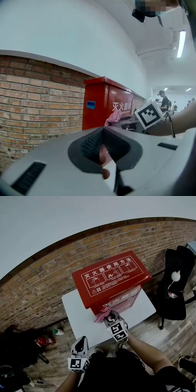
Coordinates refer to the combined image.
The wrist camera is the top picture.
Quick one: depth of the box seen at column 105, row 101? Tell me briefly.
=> 25.3cm from the camera.
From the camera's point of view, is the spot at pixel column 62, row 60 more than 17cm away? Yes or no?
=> Yes
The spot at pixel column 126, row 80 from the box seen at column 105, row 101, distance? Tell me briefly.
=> About 94.9cm.
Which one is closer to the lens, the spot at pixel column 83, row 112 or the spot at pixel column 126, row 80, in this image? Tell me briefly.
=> The spot at pixel column 83, row 112, by the look of it.
